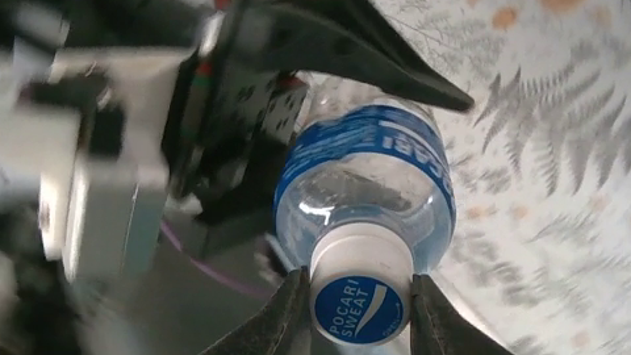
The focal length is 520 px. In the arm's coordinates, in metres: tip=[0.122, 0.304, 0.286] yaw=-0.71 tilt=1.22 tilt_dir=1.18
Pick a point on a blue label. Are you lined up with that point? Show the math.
Blue label: at (359, 310)
Spot straight below the gripper: (626, 318)
Gap right in the picture ≈ 0.005 m (as if seen from straight overhead; perspective puts the point's pixel left of the landing spot)
Gap up in the picture ≈ -0.009 m
Picture right, in the arm's axes = (cos(yaw), sin(yaw)) = (cos(-0.71), sin(-0.71)) = (0.758, -0.652)
Picture up, in the arm's axes = (-sin(yaw), cos(yaw)) = (0.652, 0.758)
Move = gap right × picture right + gap up × picture up = 0.005 × (0.758, -0.652) + (-0.009) × (0.652, 0.758) = (-0.002, -0.010) m
Goal = tip + move = (0.122, 0.304) + (-0.002, -0.010) = (0.120, 0.294) m
Length of the move = √((-0.002)² + (-0.010)²) = 0.010 m
Lined up (within 0.02 m)? 0.010 < 0.02, so yes
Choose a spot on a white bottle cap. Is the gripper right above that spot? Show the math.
White bottle cap: at (362, 262)
Spot straight below the gripper: (626, 318)
Gap right in the picture ≈ 0.010 m (as if seen from straight overhead; perspective puts the point's pixel left of the landing spot)
Gap up in the picture ≈ 0.003 m
Picture right, in the arm's axes = (cos(yaw), sin(yaw)) = (cos(-0.71), sin(-0.71)) = (0.758, -0.652)
Picture up, in the arm's axes = (-sin(yaw), cos(yaw)) = (0.652, 0.758)
Move = gap right × picture right + gap up × picture up = 0.010 × (0.758, -0.652) + 0.003 × (0.652, 0.758) = (0.010, -0.004) m
Goal = tip + move = (0.122, 0.304) + (0.010, -0.004) = (0.132, 0.300) m
Length of the move = √(0.010² + (-0.004)²) = 0.011 m
Lined up (within 0.02 m)? 0.011 < 0.02, so yes
